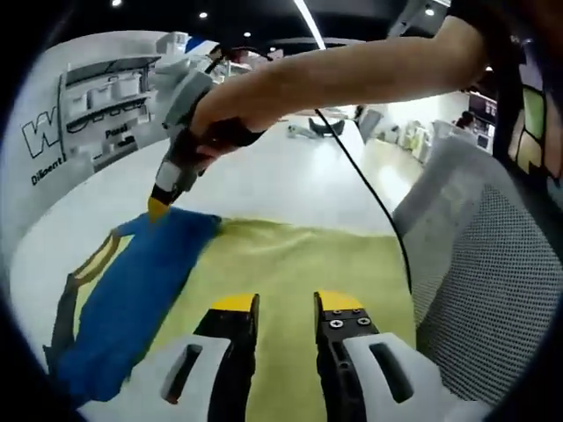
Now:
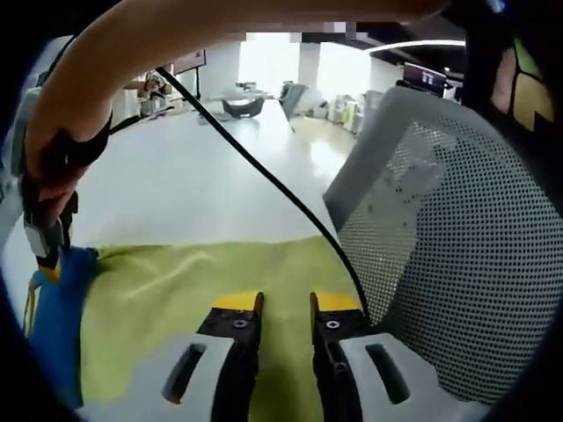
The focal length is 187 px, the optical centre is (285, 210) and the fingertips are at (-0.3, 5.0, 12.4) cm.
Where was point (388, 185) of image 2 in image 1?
[437, 214]
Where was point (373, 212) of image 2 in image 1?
[422, 236]
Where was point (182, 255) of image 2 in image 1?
[296, 232]
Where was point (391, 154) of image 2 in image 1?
[442, 191]
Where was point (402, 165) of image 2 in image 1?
[448, 201]
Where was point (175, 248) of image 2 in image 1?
[289, 227]
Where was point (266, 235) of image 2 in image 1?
[355, 230]
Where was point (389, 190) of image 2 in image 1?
[436, 218]
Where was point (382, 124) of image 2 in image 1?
[439, 167]
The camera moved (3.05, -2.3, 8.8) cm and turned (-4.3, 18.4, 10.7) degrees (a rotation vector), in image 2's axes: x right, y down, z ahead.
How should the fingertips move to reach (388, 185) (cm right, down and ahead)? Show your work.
Match in image 1: (437, 214)
Lens distortion: too large to triangulate
Depth ≈ 16.8 cm
Right of the camera ≈ 10.4 cm
Down from the camera ≈ -2.6 cm
Offset = (right, down, depth) − fingertips = (10.4, -2.6, 16.8) − (-0.3, 5.0, 12.4) = (10.7, -7.6, 4.4) cm
Between the fingers? no
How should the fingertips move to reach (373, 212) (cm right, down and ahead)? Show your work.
Match in image 1: (422, 236)
Lens distortion: too large to triangulate
Depth ≈ 17.8 cm
Right of the camera ≈ 9.0 cm
Down from the camera ≈ 0.2 cm
Offset = (right, down, depth) − fingertips = (9.0, 0.2, 17.8) − (-0.3, 5.0, 12.4) = (9.3, -4.8, 5.4) cm
Between the fingers? no
